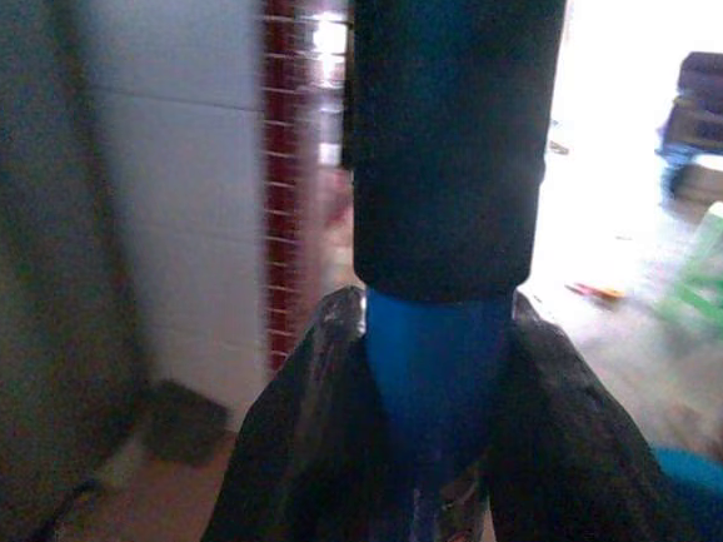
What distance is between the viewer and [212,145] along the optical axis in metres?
0.859

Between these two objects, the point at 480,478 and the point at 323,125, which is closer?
the point at 480,478

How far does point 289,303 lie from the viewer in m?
0.881

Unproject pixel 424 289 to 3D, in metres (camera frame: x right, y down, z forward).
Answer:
(0.008, 0.002, 0.064)

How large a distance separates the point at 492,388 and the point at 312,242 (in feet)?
2.620

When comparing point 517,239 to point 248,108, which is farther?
point 248,108

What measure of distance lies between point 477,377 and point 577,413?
0.015 metres

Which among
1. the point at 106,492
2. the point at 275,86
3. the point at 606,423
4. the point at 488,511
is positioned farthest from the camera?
the point at 106,492

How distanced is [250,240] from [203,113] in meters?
0.223

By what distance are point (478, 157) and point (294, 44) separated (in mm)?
734

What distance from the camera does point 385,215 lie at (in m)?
0.062

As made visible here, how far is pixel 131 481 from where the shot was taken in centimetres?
96.9

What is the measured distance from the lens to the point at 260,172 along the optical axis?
0.845 metres

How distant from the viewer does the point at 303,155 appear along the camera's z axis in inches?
31.29

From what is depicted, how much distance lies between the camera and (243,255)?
0.917 meters

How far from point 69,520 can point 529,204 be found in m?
1.056

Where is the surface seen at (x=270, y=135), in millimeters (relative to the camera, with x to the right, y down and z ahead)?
(-138, -206, 781)

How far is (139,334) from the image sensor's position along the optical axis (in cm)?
97.6

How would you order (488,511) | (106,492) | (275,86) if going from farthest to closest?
(106,492) → (275,86) → (488,511)

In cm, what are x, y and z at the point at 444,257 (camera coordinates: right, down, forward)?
(1.0, -0.2, 6.1)

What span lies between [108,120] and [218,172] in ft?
0.626

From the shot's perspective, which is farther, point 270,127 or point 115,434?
point 115,434

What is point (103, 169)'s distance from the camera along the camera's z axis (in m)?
0.840
